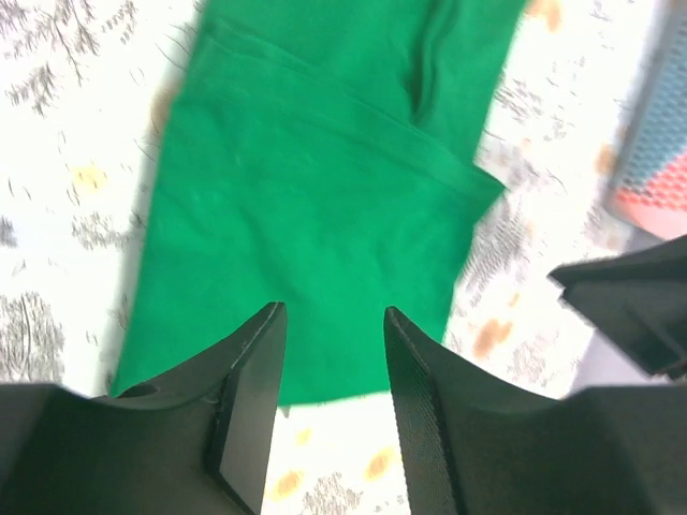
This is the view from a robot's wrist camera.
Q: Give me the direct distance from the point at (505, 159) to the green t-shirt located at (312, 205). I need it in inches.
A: Going straight from the point at (505, 159) to the green t-shirt located at (312, 205) covers 8.2 inches.
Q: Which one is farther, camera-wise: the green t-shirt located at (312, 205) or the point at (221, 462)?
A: Comparing the point at (221, 462) and the green t-shirt located at (312, 205), the more distant object is the green t-shirt located at (312, 205).
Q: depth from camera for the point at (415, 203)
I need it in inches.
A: The photo places the point at (415, 203) at a depth of 11.6 inches.
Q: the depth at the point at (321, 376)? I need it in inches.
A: Seen from the camera, the point at (321, 376) lies at a depth of 11.3 inches.
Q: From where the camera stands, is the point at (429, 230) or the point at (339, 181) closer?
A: Of the point at (339, 181) and the point at (429, 230), the one nearer the lens is the point at (339, 181).
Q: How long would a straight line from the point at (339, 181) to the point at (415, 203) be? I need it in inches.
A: The actual distance between the point at (339, 181) and the point at (415, 203) is close to 2.9 inches.
